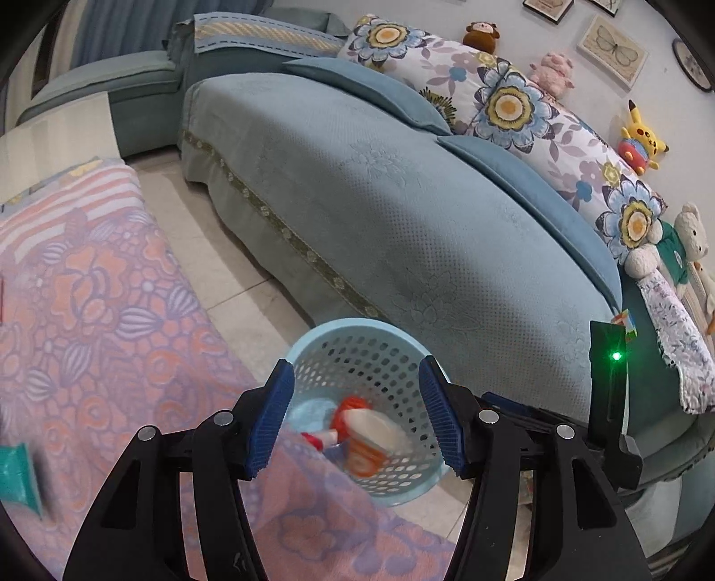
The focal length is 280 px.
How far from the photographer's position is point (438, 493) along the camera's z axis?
1.702 feet

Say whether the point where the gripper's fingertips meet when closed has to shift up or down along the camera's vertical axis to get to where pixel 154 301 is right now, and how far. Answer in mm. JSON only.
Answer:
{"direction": "up", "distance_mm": 31}

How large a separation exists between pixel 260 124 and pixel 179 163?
696mm

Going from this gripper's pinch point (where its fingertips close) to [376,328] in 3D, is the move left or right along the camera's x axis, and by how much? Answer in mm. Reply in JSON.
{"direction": "right", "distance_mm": 29}

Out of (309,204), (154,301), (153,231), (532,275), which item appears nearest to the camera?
(154,301)

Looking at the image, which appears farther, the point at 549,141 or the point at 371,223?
the point at 549,141

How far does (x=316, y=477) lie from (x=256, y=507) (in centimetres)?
4.0

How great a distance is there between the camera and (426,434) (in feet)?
1.317

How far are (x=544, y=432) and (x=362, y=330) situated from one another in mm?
360

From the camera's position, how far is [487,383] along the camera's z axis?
0.414 meters

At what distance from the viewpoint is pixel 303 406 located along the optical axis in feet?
1.768

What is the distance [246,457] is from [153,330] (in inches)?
5.22

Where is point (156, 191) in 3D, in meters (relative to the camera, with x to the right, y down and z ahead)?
(-0.720, -0.373, 0.740)

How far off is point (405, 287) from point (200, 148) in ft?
2.513

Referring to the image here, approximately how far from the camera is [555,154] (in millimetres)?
590

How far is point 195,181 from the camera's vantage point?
0.774 meters

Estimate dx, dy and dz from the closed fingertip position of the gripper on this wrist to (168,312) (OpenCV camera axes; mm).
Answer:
(-127, -24, 24)

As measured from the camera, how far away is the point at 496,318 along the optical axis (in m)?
0.359

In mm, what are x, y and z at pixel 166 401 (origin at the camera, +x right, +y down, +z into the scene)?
(-110, 60, 122)

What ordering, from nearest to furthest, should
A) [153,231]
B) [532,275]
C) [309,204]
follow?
1. [153,231]
2. [532,275]
3. [309,204]

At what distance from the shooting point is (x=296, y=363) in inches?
13.60

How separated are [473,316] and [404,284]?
121 millimetres

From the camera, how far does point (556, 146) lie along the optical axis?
58.2 cm

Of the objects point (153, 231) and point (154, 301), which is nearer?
point (154, 301)

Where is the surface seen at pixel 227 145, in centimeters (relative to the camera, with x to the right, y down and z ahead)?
(-33.6, -38.9, 57.9)

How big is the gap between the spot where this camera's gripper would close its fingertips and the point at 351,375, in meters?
0.390

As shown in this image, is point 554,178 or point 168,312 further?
point 554,178
